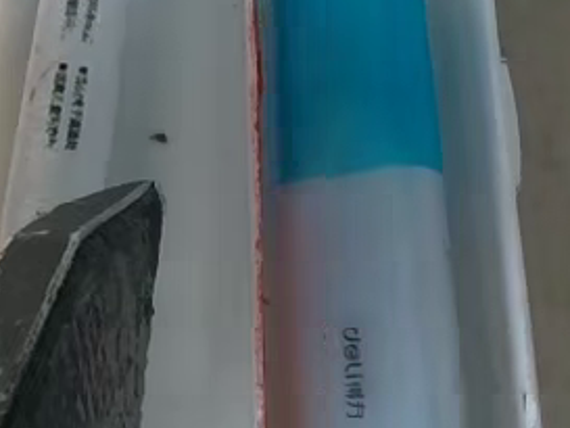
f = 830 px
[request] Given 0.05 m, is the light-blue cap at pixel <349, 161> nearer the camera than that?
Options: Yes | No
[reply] No
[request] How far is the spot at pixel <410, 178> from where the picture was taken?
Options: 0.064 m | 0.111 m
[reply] 0.111 m
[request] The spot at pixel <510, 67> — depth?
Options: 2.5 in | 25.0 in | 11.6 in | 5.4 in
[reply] 5.4 in
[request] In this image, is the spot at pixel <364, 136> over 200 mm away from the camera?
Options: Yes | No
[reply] No
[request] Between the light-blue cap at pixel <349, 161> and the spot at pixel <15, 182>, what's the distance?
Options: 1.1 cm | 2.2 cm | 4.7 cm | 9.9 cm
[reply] 4.7 cm
